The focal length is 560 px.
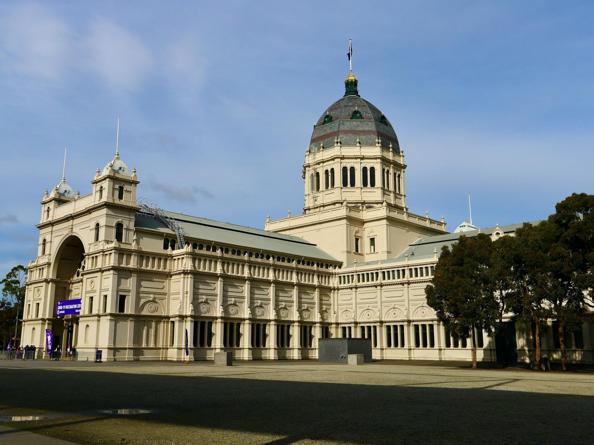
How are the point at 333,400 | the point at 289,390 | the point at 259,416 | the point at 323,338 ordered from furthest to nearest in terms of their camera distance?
the point at 323,338
the point at 289,390
the point at 333,400
the point at 259,416

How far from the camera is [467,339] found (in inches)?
2818

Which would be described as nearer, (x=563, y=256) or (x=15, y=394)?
(x=15, y=394)

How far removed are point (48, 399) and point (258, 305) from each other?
190ft

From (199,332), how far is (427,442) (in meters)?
60.6

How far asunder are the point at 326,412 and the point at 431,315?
61.6 m

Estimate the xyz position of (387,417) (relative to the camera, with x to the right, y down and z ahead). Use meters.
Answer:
(2.72, 5.86, 16.79)

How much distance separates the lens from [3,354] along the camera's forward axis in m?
75.2

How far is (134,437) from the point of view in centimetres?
1339

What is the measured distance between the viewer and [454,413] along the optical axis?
695 inches

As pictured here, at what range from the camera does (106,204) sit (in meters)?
70.5

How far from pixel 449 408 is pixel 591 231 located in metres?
34.0

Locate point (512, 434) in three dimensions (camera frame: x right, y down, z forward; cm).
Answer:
(542, 535, 1411)

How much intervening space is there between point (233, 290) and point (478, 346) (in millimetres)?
33324

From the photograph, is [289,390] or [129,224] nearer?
[289,390]

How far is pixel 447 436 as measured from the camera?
45.0 feet

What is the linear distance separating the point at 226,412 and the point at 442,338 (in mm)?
62426

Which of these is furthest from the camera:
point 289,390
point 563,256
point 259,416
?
point 563,256

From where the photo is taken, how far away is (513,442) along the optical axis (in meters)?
13.1

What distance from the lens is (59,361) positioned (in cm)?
6536

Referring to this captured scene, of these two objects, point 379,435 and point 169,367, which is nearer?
point 379,435

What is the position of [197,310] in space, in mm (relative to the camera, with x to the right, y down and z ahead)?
(-12767, 11267, 71382)

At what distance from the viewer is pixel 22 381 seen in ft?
100
